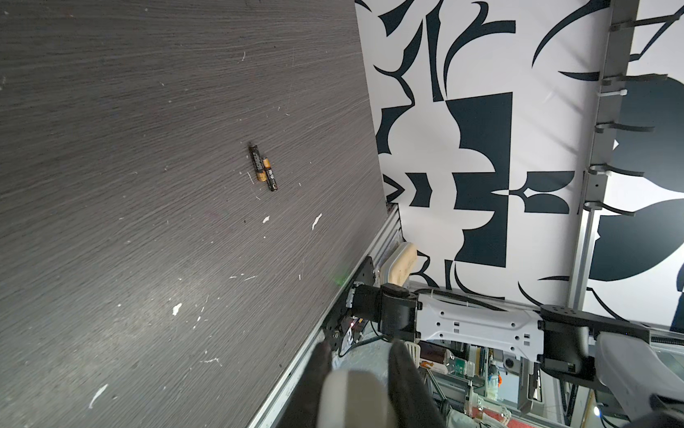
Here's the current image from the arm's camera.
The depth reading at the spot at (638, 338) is 36 centimeters.
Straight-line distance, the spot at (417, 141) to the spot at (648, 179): 45 centimeters.
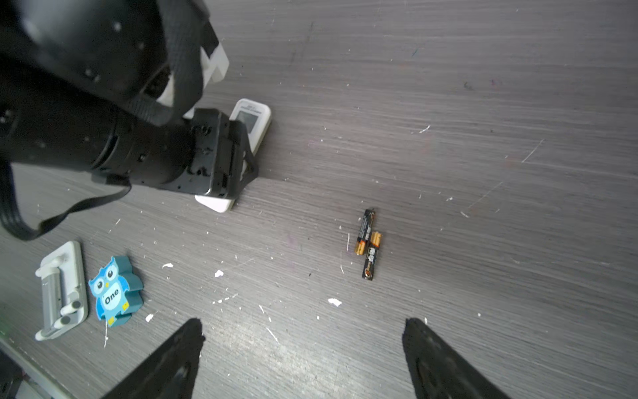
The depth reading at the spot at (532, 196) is 20 centimeters.
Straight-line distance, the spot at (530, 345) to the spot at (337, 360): 16 centimeters.
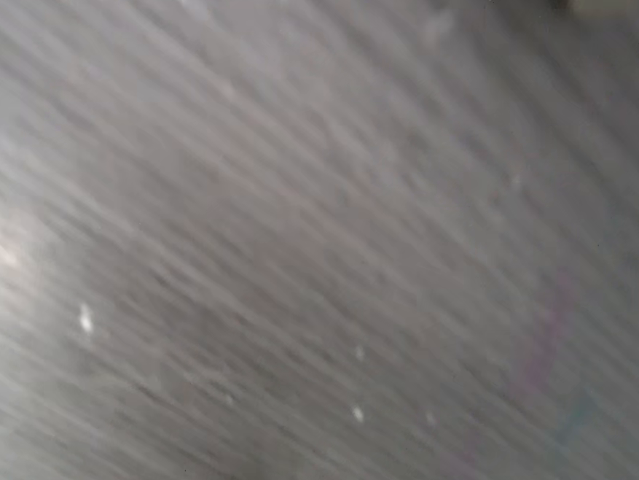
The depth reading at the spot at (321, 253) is 7 centimeters.
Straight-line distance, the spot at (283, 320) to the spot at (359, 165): 2 centimeters.
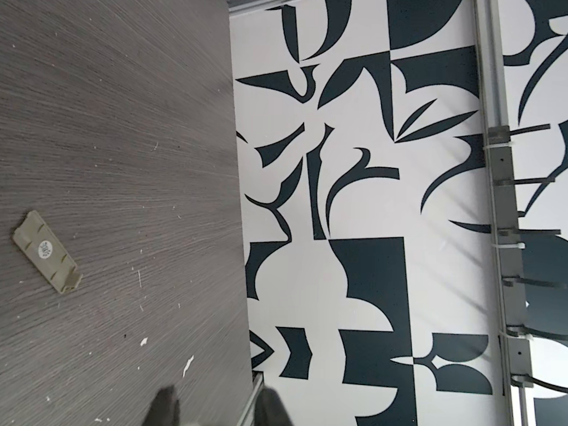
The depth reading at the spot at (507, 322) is 69 centimeters.
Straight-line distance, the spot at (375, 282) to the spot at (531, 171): 31 centimeters.
